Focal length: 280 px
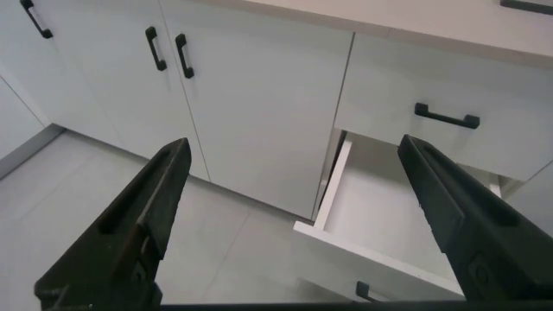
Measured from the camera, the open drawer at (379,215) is 67.8 cm away.
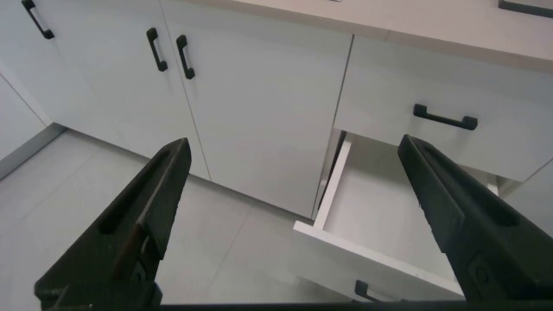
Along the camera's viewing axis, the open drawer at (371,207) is 69.7 cm out.
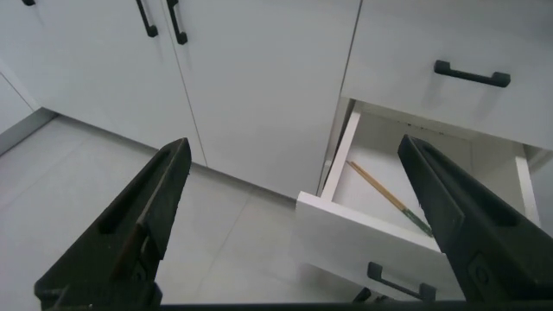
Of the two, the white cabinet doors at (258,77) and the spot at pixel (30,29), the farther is the spot at pixel (30,29).
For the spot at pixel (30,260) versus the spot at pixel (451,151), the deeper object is the spot at pixel (30,260).
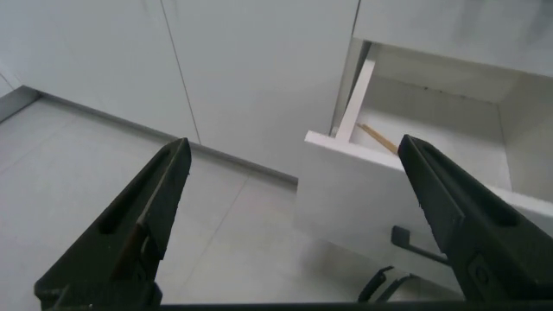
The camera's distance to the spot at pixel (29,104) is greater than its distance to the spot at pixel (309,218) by 70.5 cm.
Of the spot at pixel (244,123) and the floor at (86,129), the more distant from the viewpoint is the floor at (86,129).
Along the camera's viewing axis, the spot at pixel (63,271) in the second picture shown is 6.8 cm out.
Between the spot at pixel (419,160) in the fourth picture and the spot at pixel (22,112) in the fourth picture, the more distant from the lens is the spot at pixel (22,112) in the fourth picture.
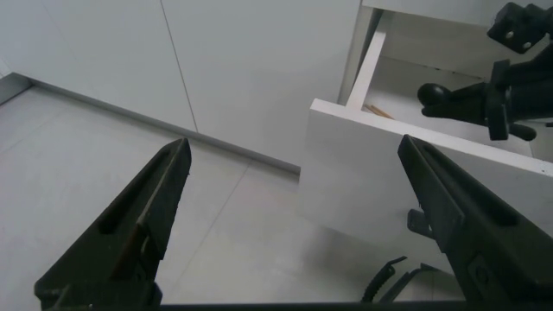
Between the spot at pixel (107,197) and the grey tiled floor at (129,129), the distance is 25.6 cm.
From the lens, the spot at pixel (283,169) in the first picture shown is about 80.4 cm away.
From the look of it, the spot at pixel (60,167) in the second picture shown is 118.2 cm from the camera.
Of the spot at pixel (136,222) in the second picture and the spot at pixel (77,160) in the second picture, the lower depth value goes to the spot at pixel (136,222) in the second picture.
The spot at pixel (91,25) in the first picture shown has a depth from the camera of 68.5 cm.
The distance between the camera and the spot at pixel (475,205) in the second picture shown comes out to 8.7 cm.
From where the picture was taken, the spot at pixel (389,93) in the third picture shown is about 51.9 cm away.
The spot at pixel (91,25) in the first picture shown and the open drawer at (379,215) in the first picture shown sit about 81.9 cm from each other.
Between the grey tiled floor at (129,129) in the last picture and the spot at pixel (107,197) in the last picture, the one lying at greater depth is the grey tiled floor at (129,129) in the last picture.
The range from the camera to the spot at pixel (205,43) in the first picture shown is 58.8 cm.
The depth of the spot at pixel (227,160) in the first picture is 88.4 cm.
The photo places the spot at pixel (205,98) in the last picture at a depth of 71.7 cm.
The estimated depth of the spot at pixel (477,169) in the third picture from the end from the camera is 62.9 cm.
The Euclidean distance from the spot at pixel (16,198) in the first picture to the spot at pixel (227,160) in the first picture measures 88.0 cm.
